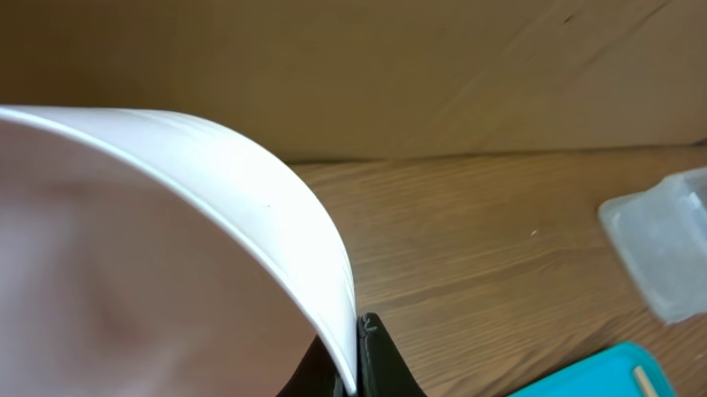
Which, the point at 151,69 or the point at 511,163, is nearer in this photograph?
the point at 151,69

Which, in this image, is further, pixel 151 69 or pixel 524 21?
pixel 524 21

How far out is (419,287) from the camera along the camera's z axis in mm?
402

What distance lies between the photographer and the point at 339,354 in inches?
2.54

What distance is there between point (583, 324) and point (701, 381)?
0.658 ft

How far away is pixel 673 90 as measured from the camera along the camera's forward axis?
47.7 centimetres

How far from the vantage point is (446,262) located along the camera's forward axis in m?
0.429

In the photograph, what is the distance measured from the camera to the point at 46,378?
0.116 m

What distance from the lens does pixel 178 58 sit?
0.227m

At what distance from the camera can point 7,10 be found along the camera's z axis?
0.183m

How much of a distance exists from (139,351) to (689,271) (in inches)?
24.60

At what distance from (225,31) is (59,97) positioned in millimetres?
123

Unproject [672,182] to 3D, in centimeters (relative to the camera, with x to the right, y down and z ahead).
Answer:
(42.1, -2.1, 48.7)

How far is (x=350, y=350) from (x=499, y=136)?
1.502ft

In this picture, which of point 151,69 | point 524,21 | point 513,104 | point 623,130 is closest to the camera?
point 151,69

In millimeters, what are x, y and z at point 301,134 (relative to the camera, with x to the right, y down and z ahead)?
(-48, -60, 349)

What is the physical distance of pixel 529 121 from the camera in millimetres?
455

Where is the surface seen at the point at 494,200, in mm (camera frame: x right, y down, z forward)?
(190, 3, 503)

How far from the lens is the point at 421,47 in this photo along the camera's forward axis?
0.887 feet

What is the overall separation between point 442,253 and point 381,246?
7.9cm

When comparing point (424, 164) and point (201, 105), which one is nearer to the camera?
point (201, 105)

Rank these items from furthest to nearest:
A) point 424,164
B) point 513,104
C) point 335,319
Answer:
point 424,164 > point 513,104 > point 335,319

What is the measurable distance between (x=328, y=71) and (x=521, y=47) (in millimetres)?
160
